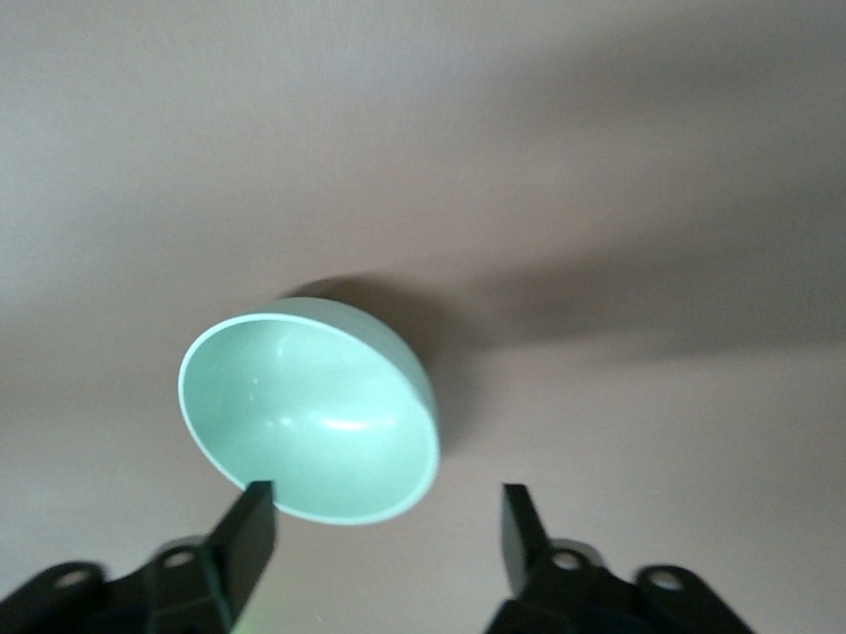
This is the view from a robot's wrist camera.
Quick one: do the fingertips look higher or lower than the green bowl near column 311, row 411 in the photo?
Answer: Lower.
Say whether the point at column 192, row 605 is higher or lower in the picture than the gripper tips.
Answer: Lower.
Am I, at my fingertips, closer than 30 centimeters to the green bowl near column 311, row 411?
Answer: Yes.
